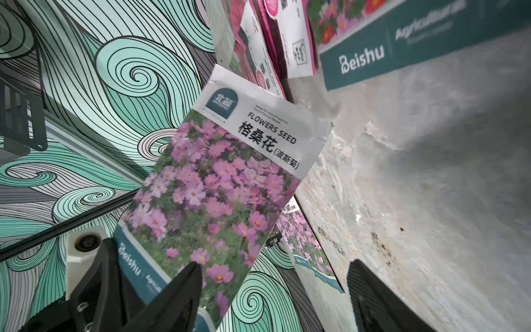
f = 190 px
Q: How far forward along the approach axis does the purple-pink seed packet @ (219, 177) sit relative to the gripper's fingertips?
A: The purple-pink seed packet @ (219, 177) is 57 millimetres ahead.
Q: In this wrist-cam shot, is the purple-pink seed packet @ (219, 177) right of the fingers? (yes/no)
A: No.
